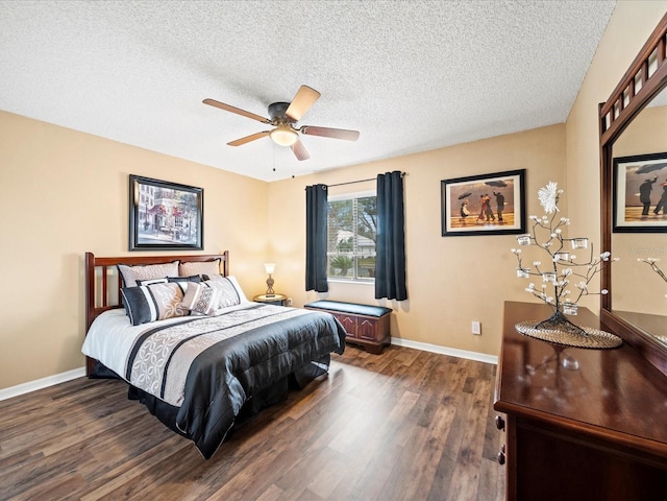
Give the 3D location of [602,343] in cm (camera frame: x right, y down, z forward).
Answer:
(109, 38, 115)

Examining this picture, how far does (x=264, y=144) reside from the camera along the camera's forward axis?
332cm

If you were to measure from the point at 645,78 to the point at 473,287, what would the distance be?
2436 mm

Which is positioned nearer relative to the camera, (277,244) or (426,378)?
(426,378)

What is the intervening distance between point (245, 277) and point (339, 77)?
3451mm

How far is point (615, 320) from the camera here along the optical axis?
132 centimetres

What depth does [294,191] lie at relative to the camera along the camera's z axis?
188 inches

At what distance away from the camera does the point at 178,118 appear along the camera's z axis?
2.68 metres

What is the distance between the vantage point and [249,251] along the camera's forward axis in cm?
475

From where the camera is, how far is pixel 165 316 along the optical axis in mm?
2715

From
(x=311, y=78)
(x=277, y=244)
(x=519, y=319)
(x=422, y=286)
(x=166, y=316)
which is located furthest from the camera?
(x=277, y=244)

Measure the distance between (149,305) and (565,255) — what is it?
3173mm

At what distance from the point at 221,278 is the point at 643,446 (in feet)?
11.7

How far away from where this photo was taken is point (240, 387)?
1886 millimetres

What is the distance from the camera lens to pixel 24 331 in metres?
2.60

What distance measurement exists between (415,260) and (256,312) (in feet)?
6.70

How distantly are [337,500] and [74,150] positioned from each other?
3.81 m

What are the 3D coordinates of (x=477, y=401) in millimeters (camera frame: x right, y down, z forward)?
(1209, 1262, 2371)

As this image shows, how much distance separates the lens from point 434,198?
3512 millimetres

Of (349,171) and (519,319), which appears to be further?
(349,171)

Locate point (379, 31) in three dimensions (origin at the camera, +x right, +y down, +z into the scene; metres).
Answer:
(0.27, -1.27, 1.64)

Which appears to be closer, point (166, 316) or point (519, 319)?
point (519, 319)

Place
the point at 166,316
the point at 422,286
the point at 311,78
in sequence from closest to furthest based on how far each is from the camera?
the point at 311,78, the point at 166,316, the point at 422,286
